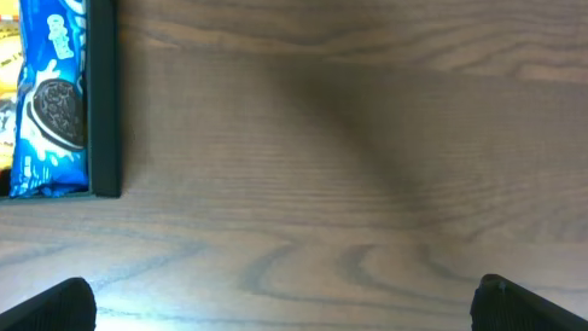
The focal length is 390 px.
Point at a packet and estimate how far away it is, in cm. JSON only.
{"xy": [48, 174], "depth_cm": 23.9}
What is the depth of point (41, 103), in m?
0.243
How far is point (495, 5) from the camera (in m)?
0.438
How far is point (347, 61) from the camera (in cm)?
39.5
